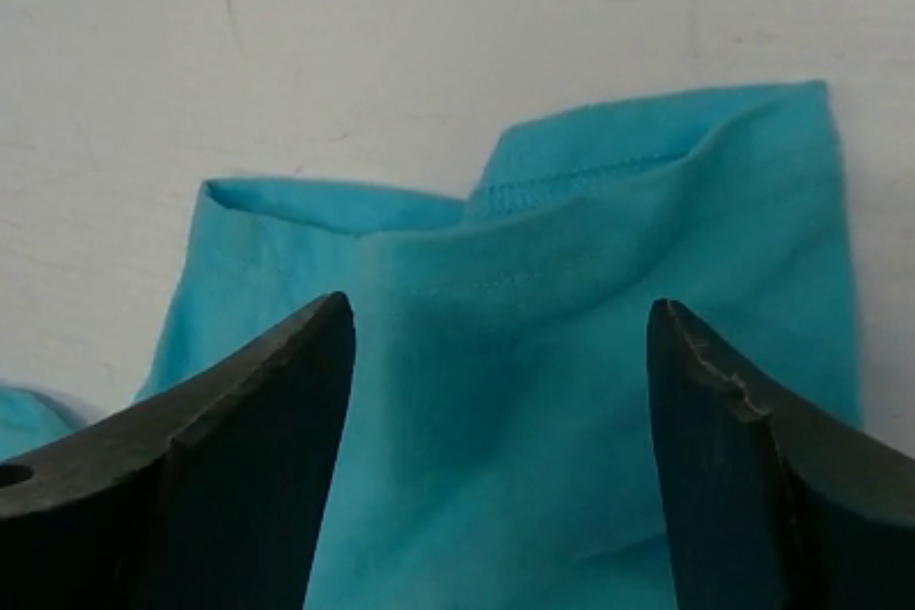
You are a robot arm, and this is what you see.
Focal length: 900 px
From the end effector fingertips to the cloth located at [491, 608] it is 65 mm.
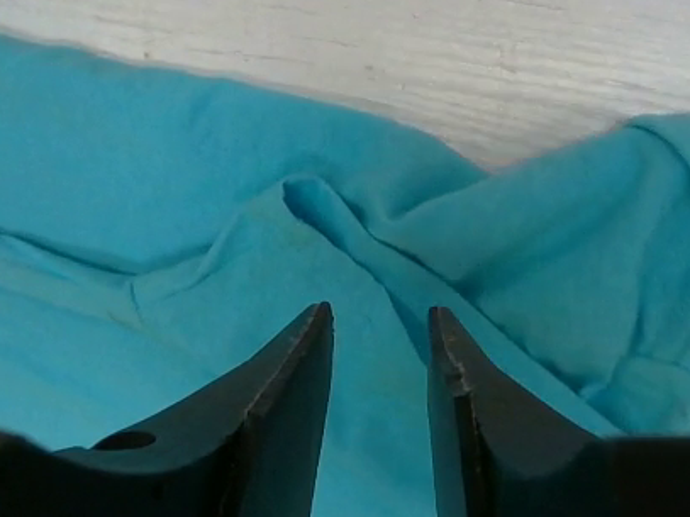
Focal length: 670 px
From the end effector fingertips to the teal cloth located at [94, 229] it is 156 mm.
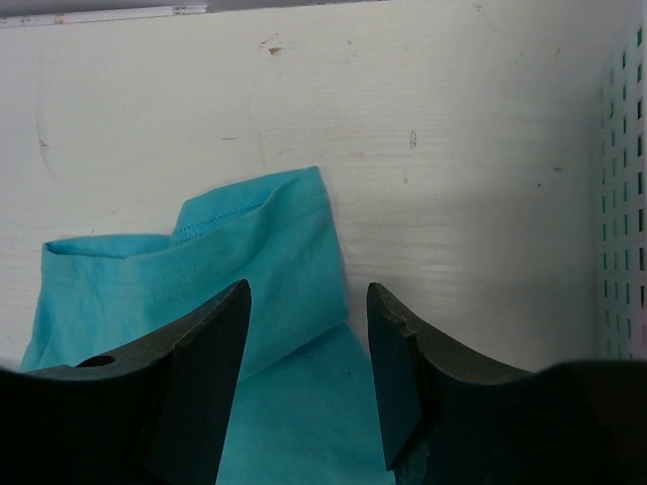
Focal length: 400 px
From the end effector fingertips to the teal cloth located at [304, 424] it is 69 mm.
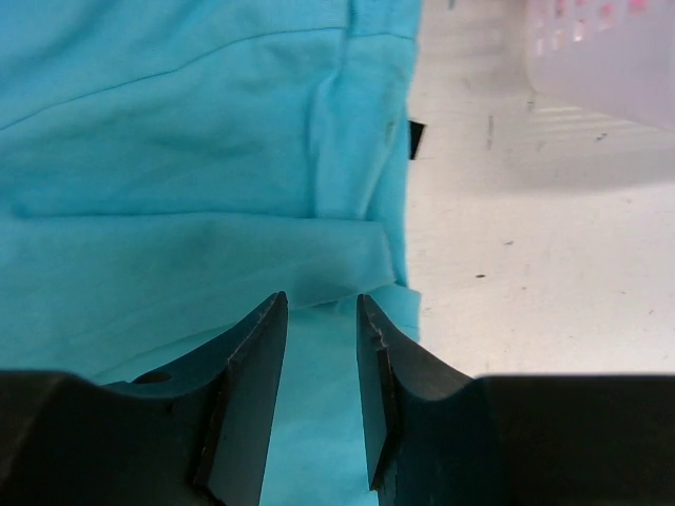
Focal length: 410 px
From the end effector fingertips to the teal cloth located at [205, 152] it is 72 mm.
